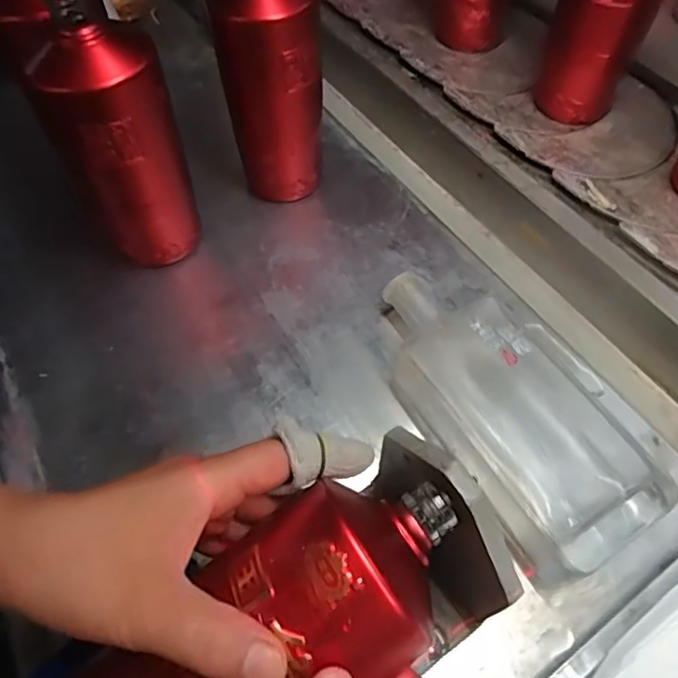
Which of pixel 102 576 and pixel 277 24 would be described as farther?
pixel 277 24

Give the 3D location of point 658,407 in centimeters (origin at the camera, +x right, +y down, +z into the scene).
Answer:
(25.2, 5.3, 43.9)

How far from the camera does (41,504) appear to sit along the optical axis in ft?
0.756

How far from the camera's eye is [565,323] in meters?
0.479

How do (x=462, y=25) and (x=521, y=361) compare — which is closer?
(x=521, y=361)

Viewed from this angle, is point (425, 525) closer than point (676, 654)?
Yes

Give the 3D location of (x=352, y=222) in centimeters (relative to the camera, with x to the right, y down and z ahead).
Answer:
(1.2, -11.0, 50.3)

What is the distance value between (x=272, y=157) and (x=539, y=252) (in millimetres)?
253

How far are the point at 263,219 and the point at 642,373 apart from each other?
35.3cm

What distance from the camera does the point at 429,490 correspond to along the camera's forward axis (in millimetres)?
260

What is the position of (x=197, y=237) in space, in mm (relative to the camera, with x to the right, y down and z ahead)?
(-126, -92, 484)

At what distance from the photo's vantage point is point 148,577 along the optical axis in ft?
0.683

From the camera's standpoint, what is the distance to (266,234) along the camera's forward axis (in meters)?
0.493

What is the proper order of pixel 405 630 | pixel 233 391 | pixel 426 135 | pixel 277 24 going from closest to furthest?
1. pixel 405 630
2. pixel 277 24
3. pixel 233 391
4. pixel 426 135

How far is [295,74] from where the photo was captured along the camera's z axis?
402 mm

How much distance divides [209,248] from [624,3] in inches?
15.75

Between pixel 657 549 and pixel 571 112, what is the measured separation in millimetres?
388

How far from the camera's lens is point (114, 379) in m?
0.418

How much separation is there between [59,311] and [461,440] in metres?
0.334

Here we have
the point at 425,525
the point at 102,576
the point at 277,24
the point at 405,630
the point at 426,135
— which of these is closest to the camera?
the point at 102,576

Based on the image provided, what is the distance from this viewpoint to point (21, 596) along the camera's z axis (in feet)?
0.678

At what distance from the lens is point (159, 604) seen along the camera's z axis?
20.4 cm

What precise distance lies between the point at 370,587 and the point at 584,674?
171mm
